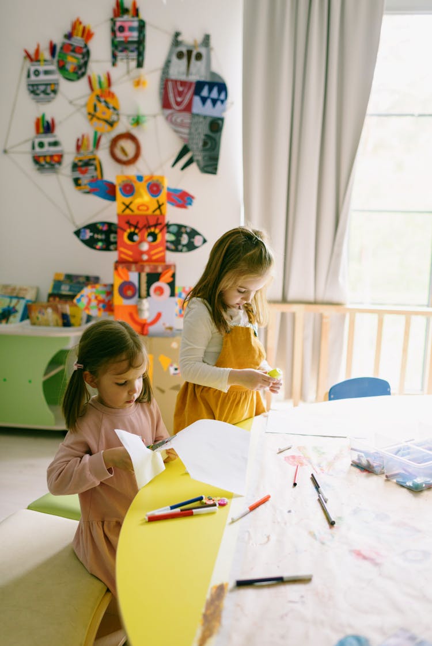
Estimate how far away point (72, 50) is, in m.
2.570
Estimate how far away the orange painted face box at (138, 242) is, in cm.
238.1
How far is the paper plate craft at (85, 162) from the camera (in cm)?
265.4
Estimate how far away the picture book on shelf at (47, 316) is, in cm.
261.9
